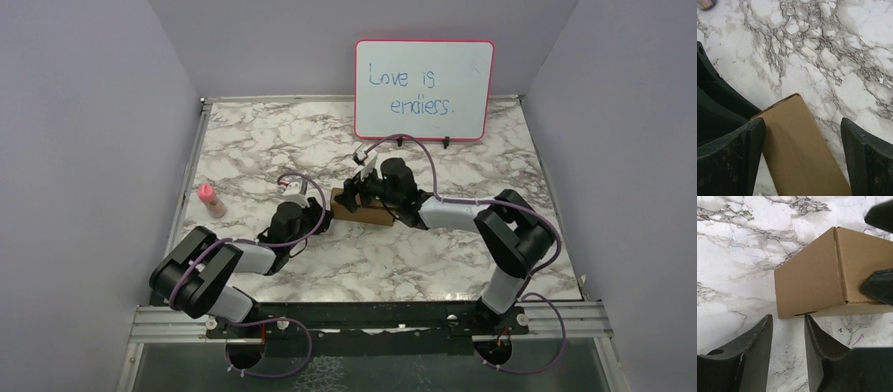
<question>Which one's nearer, the spot at (731, 22) or the box located at (797, 146)?</question>
<answer>the box located at (797, 146)</answer>
<question>Which one's nearer, the spot at (761, 71) or the spot at (743, 154)?</question>
<answer>the spot at (743, 154)</answer>
<question>Which one's nearer, the spot at (747, 21) or the spot at (864, 148)?</question>
<answer>the spot at (864, 148)</answer>
<question>Which one's nearer, the spot at (744, 31) or the spot at (838, 110)?</question>
<answer>the spot at (838, 110)</answer>
